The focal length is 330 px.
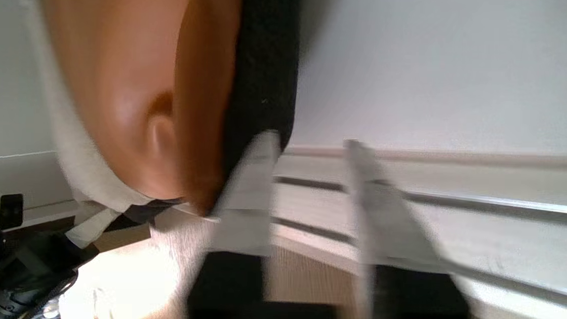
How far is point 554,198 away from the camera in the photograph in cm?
15.8

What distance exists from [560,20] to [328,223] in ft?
0.606

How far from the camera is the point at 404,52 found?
0.629 ft

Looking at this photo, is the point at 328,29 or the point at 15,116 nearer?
the point at 328,29

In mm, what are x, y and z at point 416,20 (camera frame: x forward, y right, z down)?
(182, 74, -77)

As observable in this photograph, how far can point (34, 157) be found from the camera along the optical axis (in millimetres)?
514

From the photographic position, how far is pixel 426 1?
17.6 cm

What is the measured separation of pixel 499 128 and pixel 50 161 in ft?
2.011

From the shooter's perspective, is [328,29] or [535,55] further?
[328,29]

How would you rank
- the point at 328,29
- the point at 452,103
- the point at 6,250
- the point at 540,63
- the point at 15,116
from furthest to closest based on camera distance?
the point at 15,116 → the point at 6,250 → the point at 328,29 → the point at 452,103 → the point at 540,63

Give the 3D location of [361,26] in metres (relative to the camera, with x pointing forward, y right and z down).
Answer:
(0.207, 0.050, -0.084)

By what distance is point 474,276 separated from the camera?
0.614ft

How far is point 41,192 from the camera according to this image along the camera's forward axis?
1.713ft

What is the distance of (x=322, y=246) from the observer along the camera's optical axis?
271 millimetres

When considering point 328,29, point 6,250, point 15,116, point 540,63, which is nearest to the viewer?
point 540,63

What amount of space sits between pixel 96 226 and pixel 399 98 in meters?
0.341

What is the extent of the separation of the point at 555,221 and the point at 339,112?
13.6 cm

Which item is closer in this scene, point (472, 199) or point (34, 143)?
point (472, 199)

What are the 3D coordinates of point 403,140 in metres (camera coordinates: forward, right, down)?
(0.209, 0.076, -0.012)

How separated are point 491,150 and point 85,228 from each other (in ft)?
1.278

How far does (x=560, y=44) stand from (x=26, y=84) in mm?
613

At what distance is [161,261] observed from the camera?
2.551 ft

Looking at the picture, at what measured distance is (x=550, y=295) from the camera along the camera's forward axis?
0.163m
